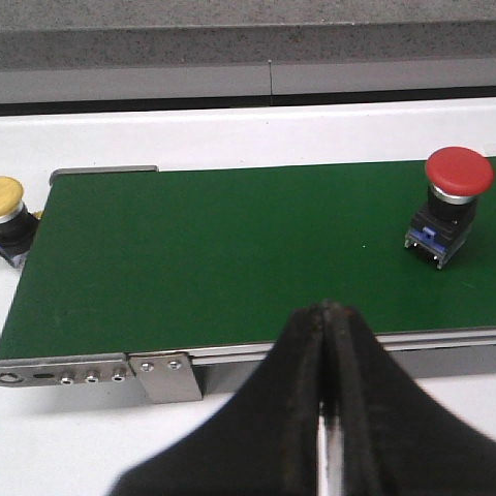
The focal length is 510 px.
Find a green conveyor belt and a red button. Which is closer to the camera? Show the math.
Green conveyor belt: at (148, 260), depth ≈ 33.2 cm
Red button: at (456, 169), depth ≈ 28.9 cm
Comparison: 28.9 < 33.2
Answer: red button
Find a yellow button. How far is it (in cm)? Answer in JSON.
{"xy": [5, 190], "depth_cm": 36.1}
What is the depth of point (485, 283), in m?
0.33
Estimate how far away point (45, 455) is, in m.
0.32
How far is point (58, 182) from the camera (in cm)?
37.4
